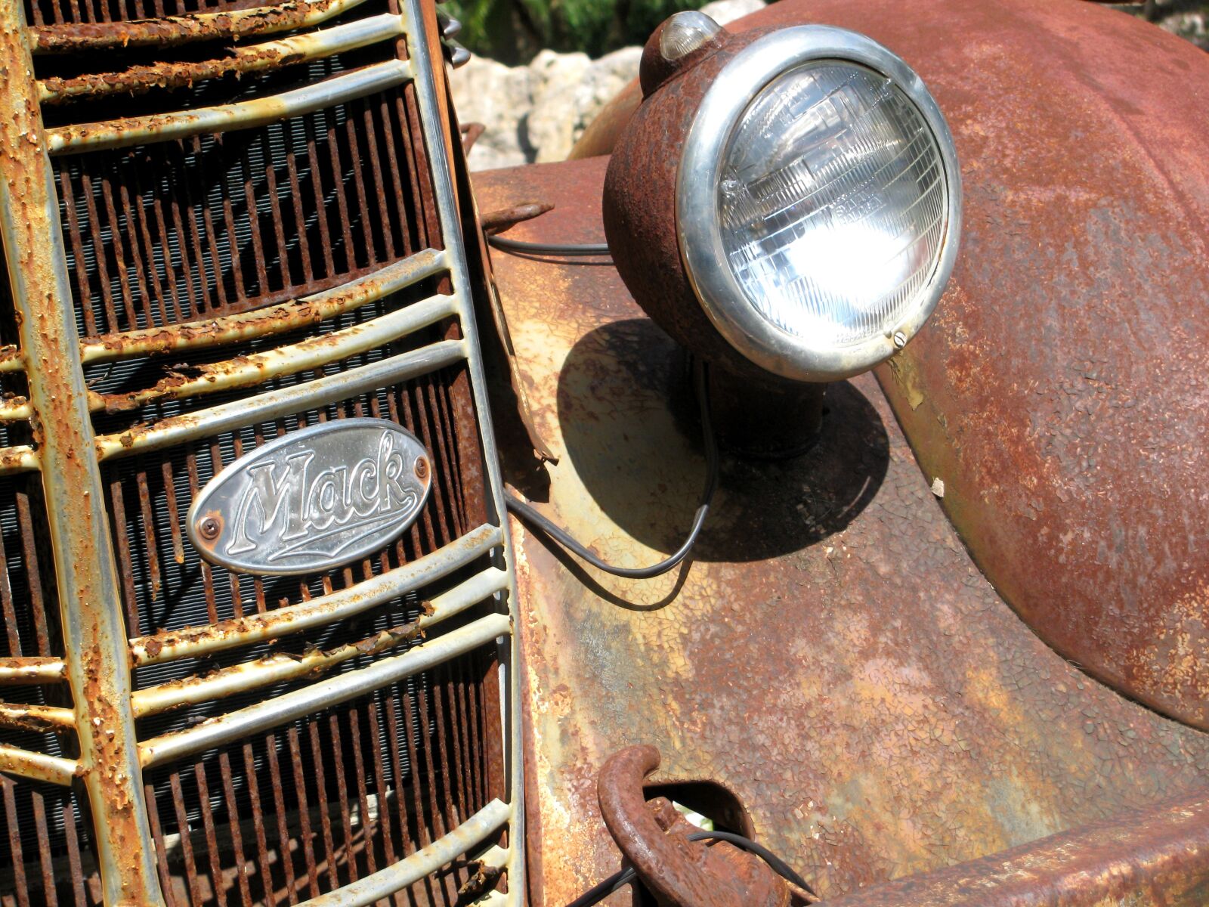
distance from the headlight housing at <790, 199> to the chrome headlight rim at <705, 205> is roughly 5.6 centimetres
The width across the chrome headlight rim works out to 21.0 centimetres.
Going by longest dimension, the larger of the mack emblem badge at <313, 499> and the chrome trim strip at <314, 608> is the chrome trim strip.
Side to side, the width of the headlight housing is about 21.6 centimetres.
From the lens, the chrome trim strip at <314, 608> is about 101.8 centimetres away.
